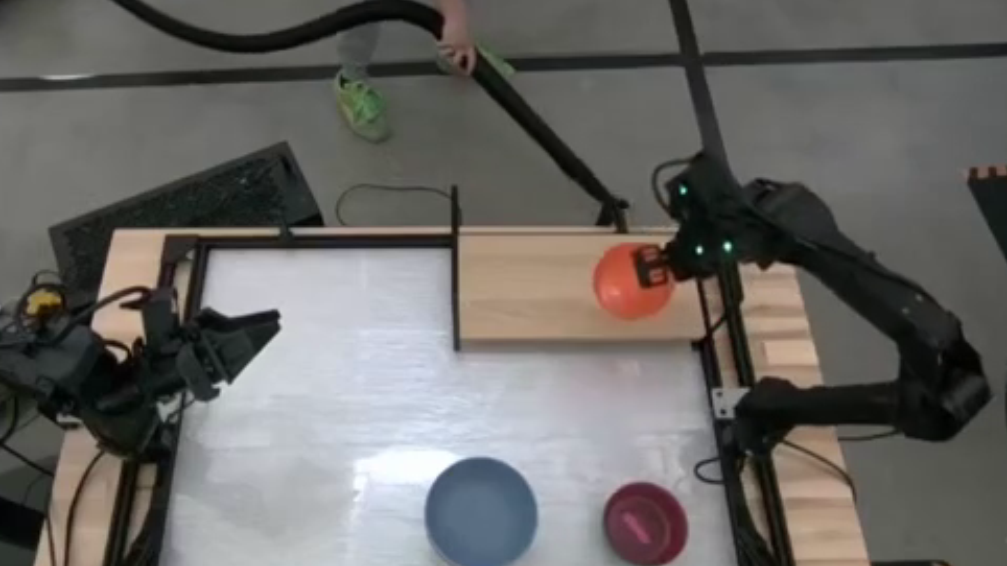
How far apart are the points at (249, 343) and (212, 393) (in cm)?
7.2
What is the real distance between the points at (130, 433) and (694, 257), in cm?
78.1
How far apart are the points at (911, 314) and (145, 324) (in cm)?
76.0
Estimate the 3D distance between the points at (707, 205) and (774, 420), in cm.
32.2
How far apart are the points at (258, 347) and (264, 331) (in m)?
0.019
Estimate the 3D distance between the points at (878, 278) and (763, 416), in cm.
28.5
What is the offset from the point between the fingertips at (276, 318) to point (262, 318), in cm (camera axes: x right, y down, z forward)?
-2.2, -0.1, 2.2
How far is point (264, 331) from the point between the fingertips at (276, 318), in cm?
3.6
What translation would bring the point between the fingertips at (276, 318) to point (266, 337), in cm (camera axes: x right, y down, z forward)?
-0.4, 2.0, -3.1
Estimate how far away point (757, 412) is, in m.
0.901
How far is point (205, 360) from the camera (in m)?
0.659
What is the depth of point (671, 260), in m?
0.874
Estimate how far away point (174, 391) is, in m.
0.703
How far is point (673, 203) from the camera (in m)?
0.845
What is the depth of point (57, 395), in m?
0.671
